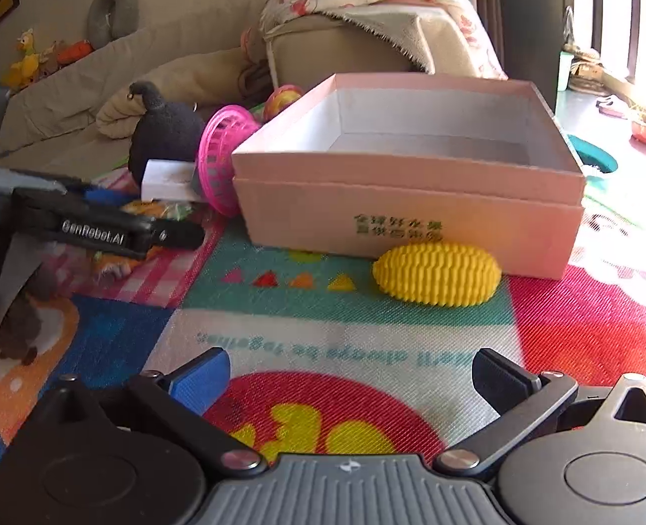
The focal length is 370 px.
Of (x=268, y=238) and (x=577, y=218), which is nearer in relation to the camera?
(x=577, y=218)

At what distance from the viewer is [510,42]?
2.378ft

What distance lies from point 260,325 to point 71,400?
12.6 cm

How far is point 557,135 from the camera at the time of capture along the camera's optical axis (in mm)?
187

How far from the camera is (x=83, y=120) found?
1.197m

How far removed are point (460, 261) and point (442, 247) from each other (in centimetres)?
1.4

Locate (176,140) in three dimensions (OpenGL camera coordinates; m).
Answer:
(-0.127, 0.104, -0.289)

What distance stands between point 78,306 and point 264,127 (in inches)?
7.30

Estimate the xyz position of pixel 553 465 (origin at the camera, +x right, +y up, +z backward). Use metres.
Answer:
(0.039, -0.035, -0.047)

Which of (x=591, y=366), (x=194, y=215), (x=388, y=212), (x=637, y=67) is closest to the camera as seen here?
(x=591, y=366)

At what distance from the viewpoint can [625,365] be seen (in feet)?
0.431

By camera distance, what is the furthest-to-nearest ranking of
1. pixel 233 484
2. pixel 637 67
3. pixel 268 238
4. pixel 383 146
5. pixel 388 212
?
pixel 637 67
pixel 383 146
pixel 268 238
pixel 388 212
pixel 233 484

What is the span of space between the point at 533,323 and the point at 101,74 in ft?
4.974

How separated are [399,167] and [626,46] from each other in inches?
132.97

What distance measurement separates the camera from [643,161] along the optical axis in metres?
1.297

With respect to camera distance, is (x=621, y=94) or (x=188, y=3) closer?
(x=188, y=3)

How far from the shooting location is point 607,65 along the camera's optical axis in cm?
217.5

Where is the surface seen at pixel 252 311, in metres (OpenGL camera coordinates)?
(-0.039, -0.027, -0.203)

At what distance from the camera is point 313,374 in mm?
166

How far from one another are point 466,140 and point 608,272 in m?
0.197

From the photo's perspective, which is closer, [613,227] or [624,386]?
[624,386]

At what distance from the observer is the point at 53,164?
81.2 centimetres

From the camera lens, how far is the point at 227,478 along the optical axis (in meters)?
0.054
